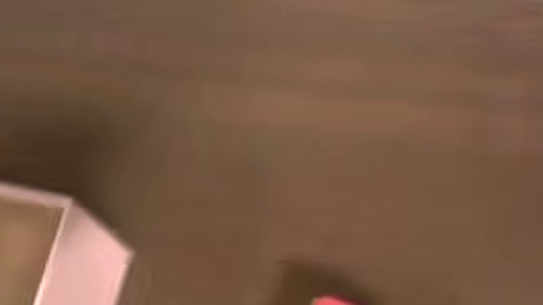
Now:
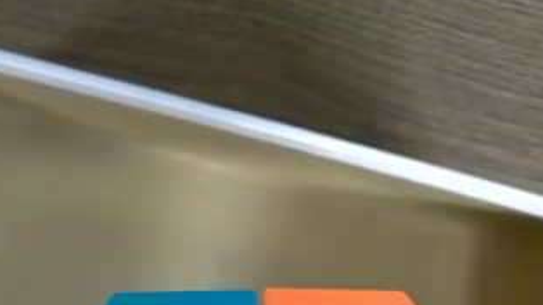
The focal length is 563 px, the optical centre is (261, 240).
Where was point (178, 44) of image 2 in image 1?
[9, 168]
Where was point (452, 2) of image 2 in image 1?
[137, 143]
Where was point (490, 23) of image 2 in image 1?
[154, 151]
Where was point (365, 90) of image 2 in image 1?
[94, 185]
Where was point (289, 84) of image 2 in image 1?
[58, 183]
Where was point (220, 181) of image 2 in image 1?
[20, 230]
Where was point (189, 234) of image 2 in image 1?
[3, 257]
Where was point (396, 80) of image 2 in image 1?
[109, 179]
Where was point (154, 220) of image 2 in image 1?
out of view
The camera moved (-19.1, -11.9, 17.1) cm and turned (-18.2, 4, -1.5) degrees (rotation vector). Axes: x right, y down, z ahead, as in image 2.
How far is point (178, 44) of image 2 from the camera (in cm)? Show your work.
Same point in image 1: (9, 168)
Lens distortion: small
Without the rotation = (9, 168) rotated by (18.2, -4, 1.5) degrees = (-65, -44)
Parallax in x = -65 - 178 = -243 px
Pixels from centre = -65 - 261 = -326 px
Depth = (focal length · move right - pixels from centre · move ahead) / parallax = (563 · (-19.1) - (-326) · 17.1) / (-243) = (-10753.3 - (-5574.6)) / (-243) = -5178.7 / (-243) = 21.3 cm
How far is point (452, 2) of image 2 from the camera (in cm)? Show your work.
Same point in image 1: (137, 143)
Lens distortion: small
Without the rotation = (137, 143) rotated by (18.2, -4, 1.5) degrees = (83, -68)
Parallax in x = 83 - 452 = -369 px
Pixels from centre = 83 - 261 = -178 px
Depth = (focal length · move right - pixels from centre · move ahead) / parallax = (563 · (-19.1) - (-178) · 17.1) / (-369) = (-10753.3 - (-3043.8)) / (-369) = -7709.5 / (-369) = 20.9 cm
